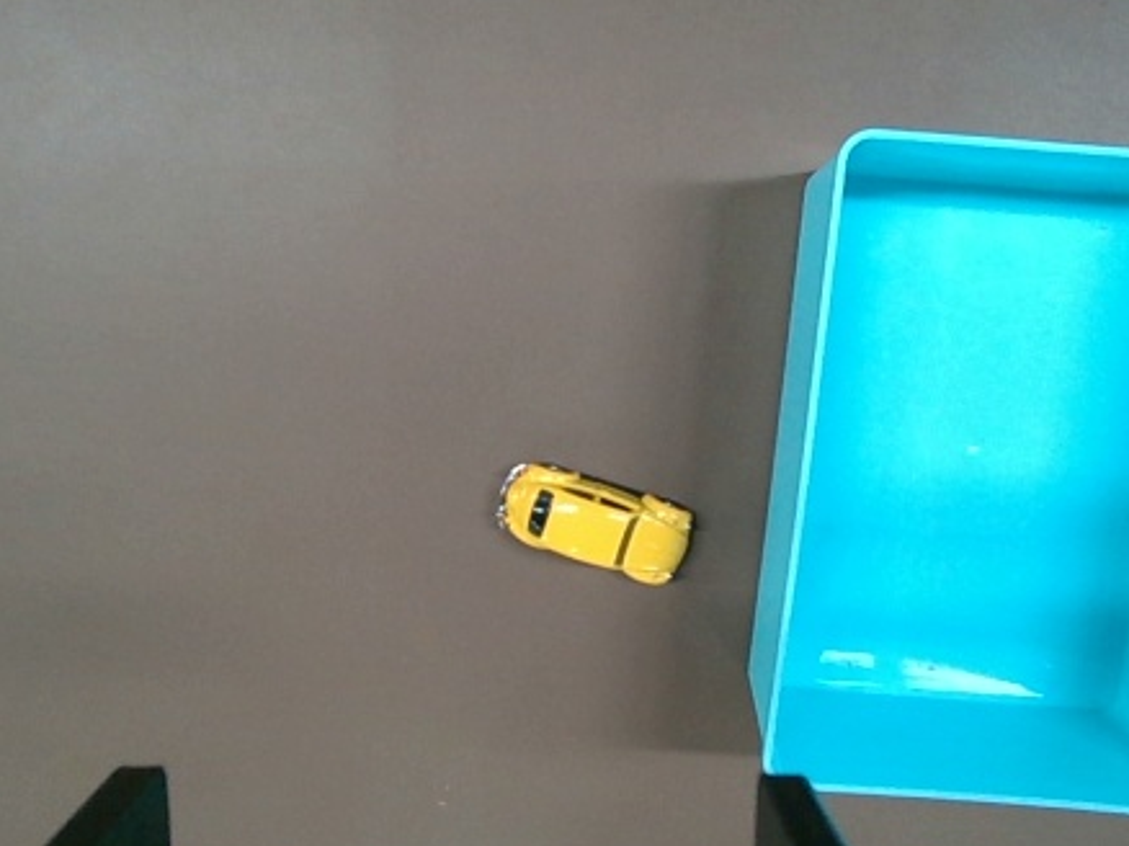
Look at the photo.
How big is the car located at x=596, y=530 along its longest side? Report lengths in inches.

4.3 inches

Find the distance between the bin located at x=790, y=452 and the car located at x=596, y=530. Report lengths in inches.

4.5 inches

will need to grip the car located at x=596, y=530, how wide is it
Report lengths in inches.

1.9 inches

